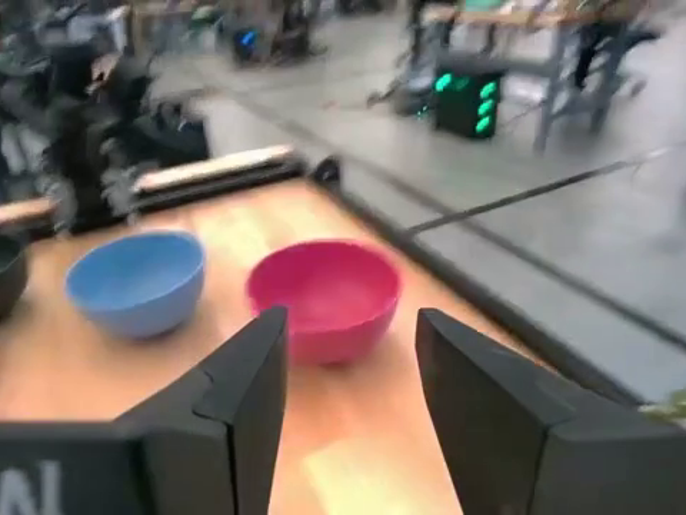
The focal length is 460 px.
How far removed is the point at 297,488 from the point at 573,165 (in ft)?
10.645

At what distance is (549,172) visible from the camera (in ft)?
9.957

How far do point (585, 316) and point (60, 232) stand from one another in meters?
1.834

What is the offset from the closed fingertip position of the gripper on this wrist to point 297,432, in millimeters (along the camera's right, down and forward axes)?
(-40, 130, 276)

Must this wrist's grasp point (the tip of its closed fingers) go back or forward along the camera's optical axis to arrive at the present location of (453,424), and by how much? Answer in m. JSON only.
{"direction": "back", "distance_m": 0.023}

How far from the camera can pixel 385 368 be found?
44.8 cm

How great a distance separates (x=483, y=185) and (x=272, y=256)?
2.633m

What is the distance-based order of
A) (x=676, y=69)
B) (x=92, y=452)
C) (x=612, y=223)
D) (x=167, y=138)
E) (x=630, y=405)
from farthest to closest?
(x=676, y=69) > (x=612, y=223) > (x=167, y=138) > (x=630, y=405) > (x=92, y=452)

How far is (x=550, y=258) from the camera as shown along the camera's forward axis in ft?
7.253

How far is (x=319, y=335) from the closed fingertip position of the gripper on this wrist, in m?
0.280

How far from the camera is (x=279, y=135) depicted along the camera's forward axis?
12.446ft

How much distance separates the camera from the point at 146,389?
426mm

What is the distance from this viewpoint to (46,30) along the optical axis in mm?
547

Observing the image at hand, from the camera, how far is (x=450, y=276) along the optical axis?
552 mm

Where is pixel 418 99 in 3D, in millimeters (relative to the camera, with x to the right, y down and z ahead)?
(649, -1392, 4090)

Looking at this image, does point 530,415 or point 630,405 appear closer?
point 530,415

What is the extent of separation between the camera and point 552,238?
2358mm

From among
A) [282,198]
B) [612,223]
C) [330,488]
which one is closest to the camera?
[330,488]

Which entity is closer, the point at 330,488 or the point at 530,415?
the point at 530,415

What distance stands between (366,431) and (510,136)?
359.2cm

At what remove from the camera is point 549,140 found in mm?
3484

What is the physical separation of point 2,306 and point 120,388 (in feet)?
0.655

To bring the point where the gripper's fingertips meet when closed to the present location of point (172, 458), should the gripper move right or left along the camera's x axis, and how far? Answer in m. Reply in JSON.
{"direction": "left", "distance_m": 0.018}

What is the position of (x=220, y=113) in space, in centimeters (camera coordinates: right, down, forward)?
(-120.3, -140.6, 438.1)

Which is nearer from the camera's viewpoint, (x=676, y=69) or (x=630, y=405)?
(x=630, y=405)

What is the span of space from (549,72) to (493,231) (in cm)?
143.4

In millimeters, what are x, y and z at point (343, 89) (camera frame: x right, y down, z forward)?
(-5, -1743, 4754)
